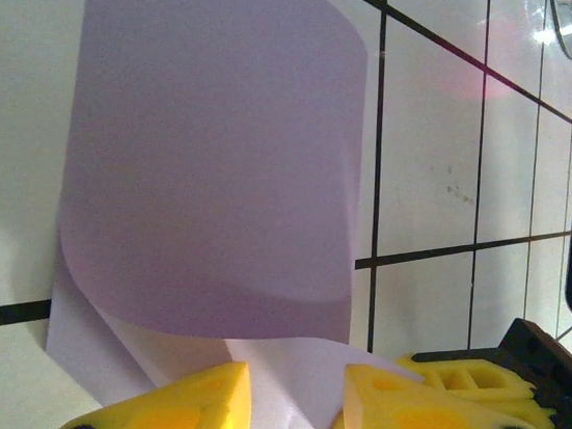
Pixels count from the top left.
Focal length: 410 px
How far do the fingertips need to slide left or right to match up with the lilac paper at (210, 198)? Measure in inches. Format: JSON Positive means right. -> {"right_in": -0.9}
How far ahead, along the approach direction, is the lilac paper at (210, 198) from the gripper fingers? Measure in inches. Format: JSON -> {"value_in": 1.4}
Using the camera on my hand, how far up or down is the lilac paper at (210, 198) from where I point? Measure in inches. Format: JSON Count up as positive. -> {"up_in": 1.2}
